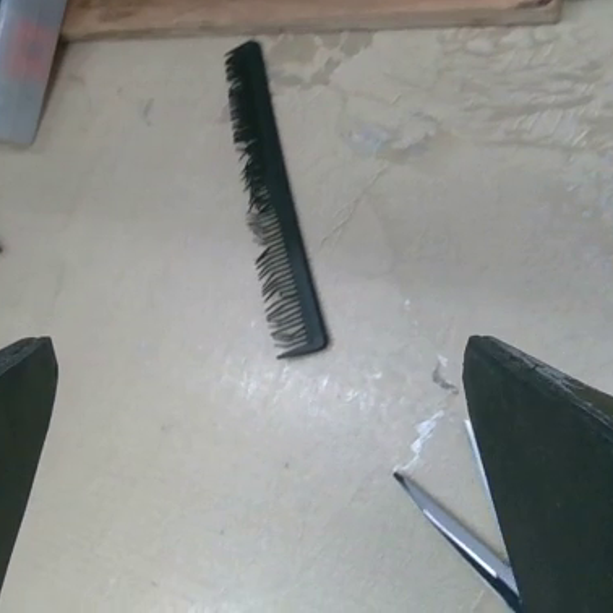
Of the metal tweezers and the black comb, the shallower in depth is the metal tweezers.
